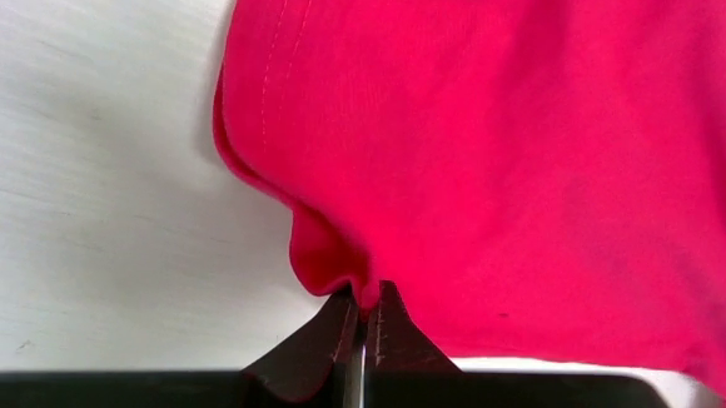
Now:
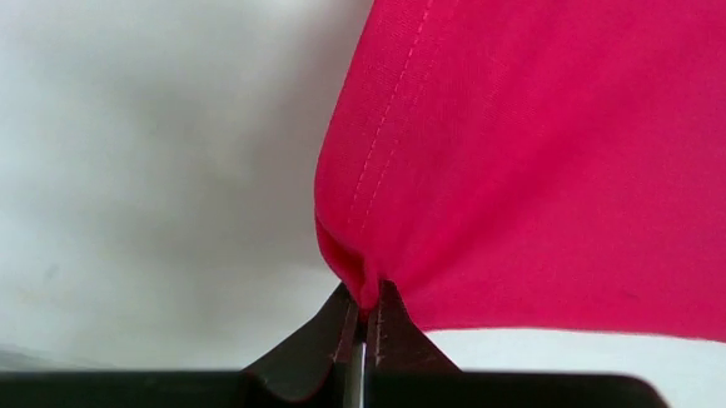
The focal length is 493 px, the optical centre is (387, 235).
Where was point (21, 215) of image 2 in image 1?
out of view
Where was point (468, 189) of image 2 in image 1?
hidden
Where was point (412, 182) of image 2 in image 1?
hidden
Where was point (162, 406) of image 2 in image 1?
on the gripper
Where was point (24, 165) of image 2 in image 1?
out of view
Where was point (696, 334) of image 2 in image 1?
hidden
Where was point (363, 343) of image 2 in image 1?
on the gripper
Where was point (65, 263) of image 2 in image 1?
out of view
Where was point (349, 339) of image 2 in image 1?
on the gripper
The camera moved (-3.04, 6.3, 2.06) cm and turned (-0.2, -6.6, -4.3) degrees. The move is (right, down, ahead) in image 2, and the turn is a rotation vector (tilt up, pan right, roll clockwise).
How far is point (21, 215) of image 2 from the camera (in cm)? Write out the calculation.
In image 1: out of view, so can't triangulate
Depth ≈ 17.0 cm
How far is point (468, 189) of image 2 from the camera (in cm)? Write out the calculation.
In image 1: hidden, so can't triangulate
Depth ≈ 19.6 cm
